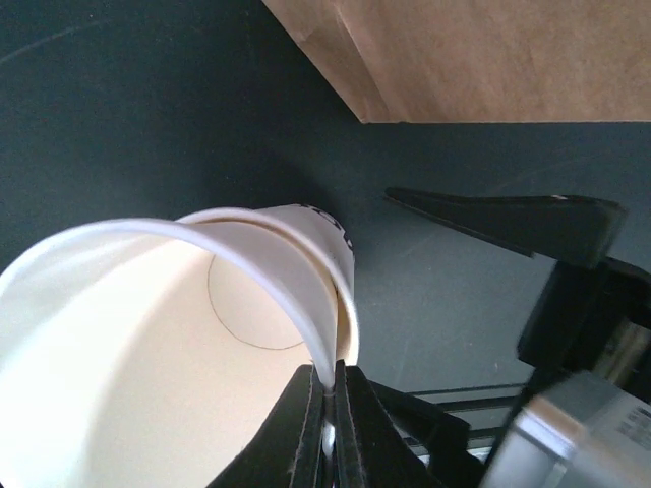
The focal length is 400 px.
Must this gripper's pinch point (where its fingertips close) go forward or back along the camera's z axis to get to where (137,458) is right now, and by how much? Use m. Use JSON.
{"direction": "forward", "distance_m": 0.023}

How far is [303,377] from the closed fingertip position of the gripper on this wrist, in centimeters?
1.7

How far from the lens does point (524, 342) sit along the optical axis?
167 millimetres

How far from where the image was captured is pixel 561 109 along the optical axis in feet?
0.352

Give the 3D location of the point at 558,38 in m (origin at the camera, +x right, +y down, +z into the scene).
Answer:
(0.055, -0.050, 0.094)

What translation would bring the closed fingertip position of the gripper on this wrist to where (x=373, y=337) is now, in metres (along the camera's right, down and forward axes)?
(0.034, 0.033, 0.196)

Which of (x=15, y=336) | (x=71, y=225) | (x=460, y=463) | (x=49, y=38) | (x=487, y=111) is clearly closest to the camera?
(x=15, y=336)

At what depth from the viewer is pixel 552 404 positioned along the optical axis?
8.0cm

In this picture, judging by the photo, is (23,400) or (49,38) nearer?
(23,400)

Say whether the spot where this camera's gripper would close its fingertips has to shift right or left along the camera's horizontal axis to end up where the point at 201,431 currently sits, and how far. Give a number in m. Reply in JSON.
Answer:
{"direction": "left", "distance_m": 0.044}

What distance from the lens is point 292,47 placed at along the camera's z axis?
229mm

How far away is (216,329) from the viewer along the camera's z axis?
0.172m

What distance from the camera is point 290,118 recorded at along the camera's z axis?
0.239 meters

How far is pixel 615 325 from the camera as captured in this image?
0.404ft

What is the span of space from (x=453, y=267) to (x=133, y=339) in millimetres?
225

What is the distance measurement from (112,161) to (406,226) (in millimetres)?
186

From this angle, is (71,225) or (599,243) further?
(71,225)

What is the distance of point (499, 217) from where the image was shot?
0.432 ft

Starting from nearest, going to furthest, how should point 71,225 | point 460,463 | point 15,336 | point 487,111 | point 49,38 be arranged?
point 15,336 → point 487,111 → point 460,463 → point 49,38 → point 71,225

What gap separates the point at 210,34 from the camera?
0.711ft

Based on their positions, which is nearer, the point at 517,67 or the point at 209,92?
the point at 517,67

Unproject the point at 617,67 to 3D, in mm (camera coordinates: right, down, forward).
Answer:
(64, -39, 87)

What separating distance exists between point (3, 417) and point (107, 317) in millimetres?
35

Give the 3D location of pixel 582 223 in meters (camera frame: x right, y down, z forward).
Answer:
(0.076, -0.007, 0.117)

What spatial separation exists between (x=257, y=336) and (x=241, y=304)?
16 mm

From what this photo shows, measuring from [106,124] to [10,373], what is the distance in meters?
0.156

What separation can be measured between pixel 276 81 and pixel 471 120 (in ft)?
0.422
